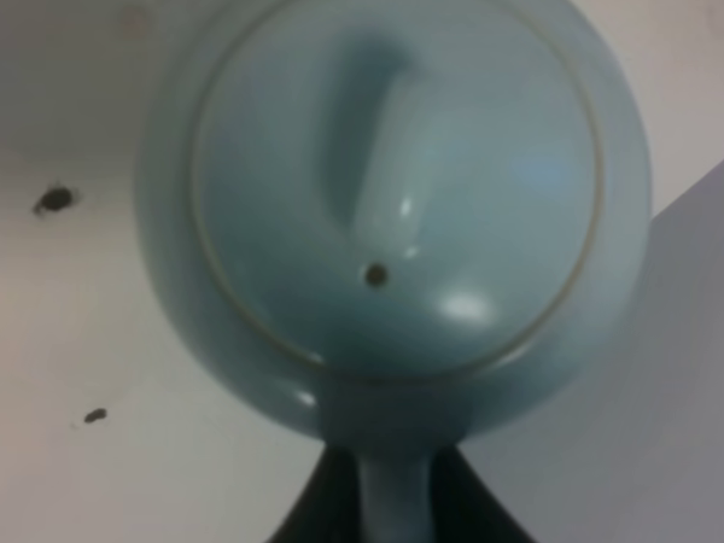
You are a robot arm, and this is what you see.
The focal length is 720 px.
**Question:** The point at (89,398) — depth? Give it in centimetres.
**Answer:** 27.3 centimetres

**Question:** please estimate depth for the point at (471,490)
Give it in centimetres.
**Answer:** 9.8 centimetres

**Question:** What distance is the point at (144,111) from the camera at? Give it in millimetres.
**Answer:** 185 millimetres

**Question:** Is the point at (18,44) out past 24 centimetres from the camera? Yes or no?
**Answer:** no

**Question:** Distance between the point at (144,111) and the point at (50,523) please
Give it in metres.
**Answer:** 0.224 metres

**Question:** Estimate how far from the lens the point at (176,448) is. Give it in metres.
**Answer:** 0.332 metres

